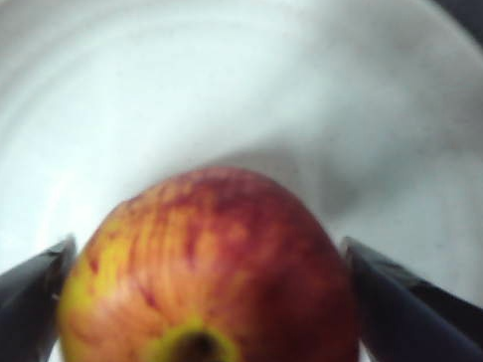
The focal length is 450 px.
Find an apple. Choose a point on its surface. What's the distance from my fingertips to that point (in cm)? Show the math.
Where the fingertips would meet: pixel (210, 250), depth ≈ 13.4 cm
Apple: pixel (213, 285), depth ≈ 8.0 cm
Forward = object depth − fingertip depth = 8.0 − 13.4 = -5.4 cm
Right of the fingertips ≈ 0.1 cm
Down from the fingertips ≈ -0.4 cm
Straight-line distance = √(forward² + right² + down²) = √((-5.4)² + 0.1² + (-0.4)²) = 5.4 cm
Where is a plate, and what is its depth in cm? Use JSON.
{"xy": [34, 77], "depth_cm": 13.6}
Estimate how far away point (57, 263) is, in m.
0.115
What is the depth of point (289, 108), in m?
0.138
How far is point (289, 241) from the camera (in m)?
0.086
